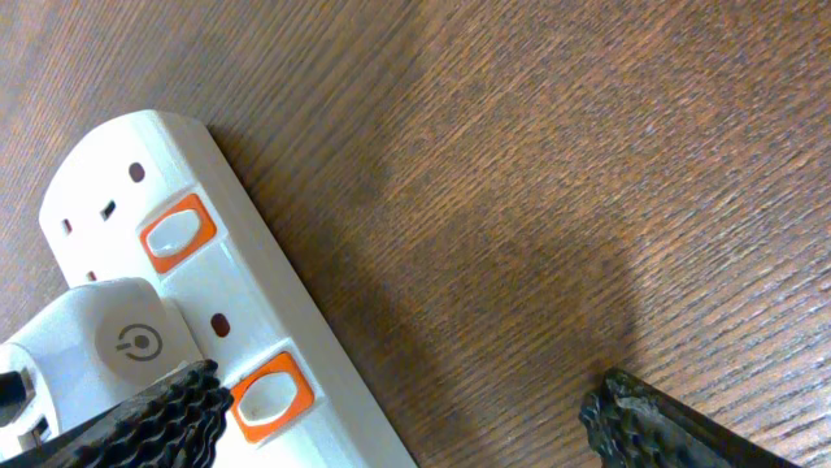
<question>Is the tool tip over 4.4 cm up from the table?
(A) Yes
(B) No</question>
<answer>B</answer>
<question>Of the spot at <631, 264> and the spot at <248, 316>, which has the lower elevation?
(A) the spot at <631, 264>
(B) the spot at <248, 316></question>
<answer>A</answer>
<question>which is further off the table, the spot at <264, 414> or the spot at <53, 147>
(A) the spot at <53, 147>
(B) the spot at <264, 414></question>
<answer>B</answer>
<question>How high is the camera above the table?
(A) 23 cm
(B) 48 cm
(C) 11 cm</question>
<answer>C</answer>
